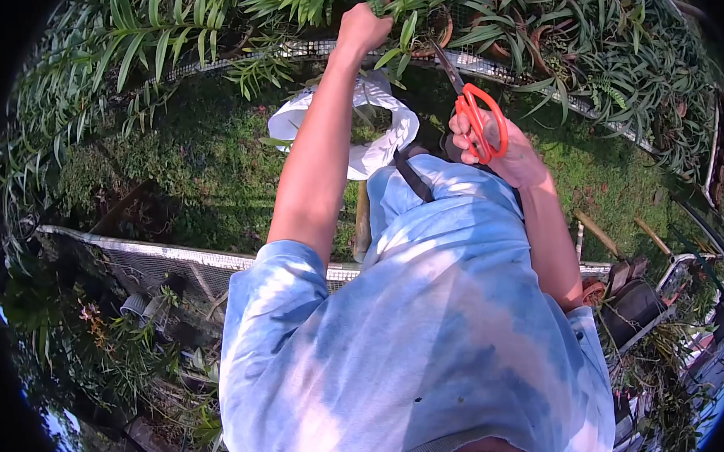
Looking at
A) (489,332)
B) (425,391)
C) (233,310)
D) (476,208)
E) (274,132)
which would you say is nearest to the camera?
(425,391)

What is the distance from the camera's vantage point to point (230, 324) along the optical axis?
9.57 inches

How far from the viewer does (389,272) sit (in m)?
0.286

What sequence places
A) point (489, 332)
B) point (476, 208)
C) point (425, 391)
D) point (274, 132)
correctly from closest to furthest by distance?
point (425, 391) < point (489, 332) < point (476, 208) < point (274, 132)

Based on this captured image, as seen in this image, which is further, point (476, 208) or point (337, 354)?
point (476, 208)

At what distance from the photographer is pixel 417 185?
40.5 centimetres

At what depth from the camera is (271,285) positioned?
0.239 metres

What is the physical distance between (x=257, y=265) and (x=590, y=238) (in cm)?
212.3

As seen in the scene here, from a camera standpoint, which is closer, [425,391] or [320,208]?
[425,391]

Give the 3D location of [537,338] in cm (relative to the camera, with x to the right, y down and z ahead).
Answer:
(16.7, 10.9, 18.3)

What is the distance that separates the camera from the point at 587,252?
136.2cm

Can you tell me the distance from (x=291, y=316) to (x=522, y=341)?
0.212 m

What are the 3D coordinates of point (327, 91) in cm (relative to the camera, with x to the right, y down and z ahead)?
(-4.7, -17.4, 29.5)

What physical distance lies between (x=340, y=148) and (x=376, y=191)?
0.188 metres

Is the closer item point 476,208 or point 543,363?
point 543,363

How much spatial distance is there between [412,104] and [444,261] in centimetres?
107.5

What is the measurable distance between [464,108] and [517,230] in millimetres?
190

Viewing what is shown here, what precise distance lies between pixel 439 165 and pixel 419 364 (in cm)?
39.3

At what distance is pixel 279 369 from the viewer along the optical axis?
175mm

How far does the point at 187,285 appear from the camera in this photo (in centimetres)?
82.9

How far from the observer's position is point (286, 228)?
29.1 cm

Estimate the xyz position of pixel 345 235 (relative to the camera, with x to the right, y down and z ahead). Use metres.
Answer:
(-0.097, 0.055, 1.474)

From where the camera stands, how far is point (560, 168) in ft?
3.789
